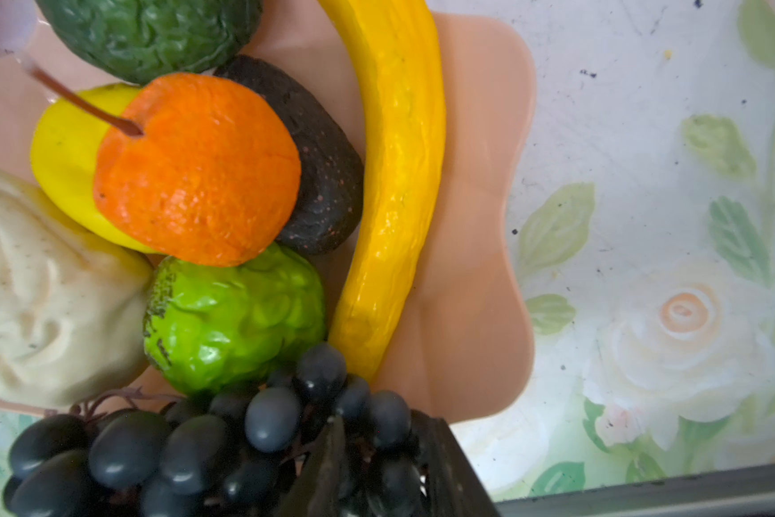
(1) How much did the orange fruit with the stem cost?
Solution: Can't tell from the photo.
(2) I'm the arm. In my wrist camera, how far is the banana at pixel (396,168) above or below where I'm pointing? I need it in inches. Digits only. Count down as positive.
Solution: -2.7
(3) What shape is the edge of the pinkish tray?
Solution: The tray's edge is wavy, with rounded corners that flare outward.
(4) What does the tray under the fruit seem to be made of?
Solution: It looks like plastic.
